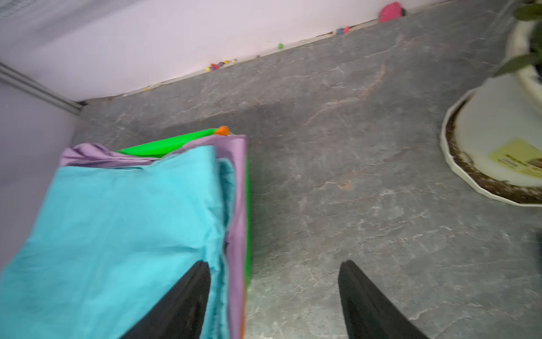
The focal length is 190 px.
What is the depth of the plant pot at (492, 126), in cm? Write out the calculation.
Real span ≈ 13.7 cm
Opposite edges: (491, 78), (491, 197)
Span in the image = 197 - 78 = 119 px
Distance = focal length * real span / span in the image = 190 * 13.7 / 119 = 21.9 cm
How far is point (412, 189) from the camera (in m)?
0.28
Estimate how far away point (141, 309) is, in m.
0.20
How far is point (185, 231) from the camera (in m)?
0.21
